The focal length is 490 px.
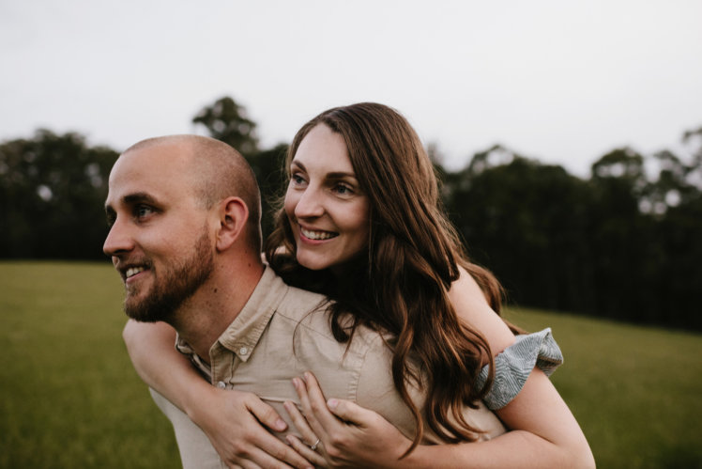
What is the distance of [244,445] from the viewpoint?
7.32 ft

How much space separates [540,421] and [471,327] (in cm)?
54

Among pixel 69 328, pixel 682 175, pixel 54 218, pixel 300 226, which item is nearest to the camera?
pixel 300 226

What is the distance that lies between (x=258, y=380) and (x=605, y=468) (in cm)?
659

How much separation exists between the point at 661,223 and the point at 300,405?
38.8 m

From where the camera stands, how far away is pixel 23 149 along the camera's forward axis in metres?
51.5

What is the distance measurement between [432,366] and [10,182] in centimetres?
5779

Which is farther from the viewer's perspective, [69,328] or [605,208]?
[605,208]

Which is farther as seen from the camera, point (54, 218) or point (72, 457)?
point (54, 218)

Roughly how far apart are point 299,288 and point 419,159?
3.33 ft

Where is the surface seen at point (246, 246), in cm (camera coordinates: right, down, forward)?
(-56, 7, 261)

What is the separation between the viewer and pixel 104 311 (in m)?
18.6

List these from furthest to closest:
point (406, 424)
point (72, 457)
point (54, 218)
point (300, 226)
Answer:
point (54, 218) > point (72, 457) > point (300, 226) > point (406, 424)

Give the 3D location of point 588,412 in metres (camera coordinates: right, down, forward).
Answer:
(4.61, 3.44, 9.45)

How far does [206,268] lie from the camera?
95.3 inches

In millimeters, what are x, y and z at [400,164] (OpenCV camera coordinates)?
(270, -385, 2666)

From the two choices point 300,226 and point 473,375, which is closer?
point 473,375

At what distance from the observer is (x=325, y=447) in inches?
84.2

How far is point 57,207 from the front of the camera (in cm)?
4809

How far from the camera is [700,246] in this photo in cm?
3206

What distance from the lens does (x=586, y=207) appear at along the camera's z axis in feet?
123

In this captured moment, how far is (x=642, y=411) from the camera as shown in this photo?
997cm

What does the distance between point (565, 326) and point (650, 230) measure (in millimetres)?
16899
